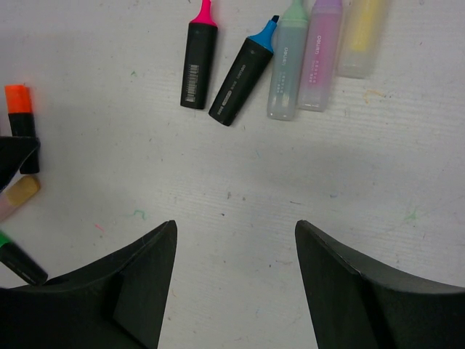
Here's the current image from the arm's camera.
- The cap at (18,96), left or right of the fingertips, and how much?
- left by 254 millimetres
- Is the mint pen at (293,27) on the gripper's line, within 36 millimetres? Reply YES or NO.
- NO
- Figure out whether the yellow pen at (367,14) lies left or right of the hand.
- right
- How much more forward travel do the fingers need to be level with the mint pen at (293,27)?
- ~155 millimetres
- Would moving the gripper 400 millimetres in its pointing direction leave it still before the cap at (18,96)? Reply YES or NO.
- NO
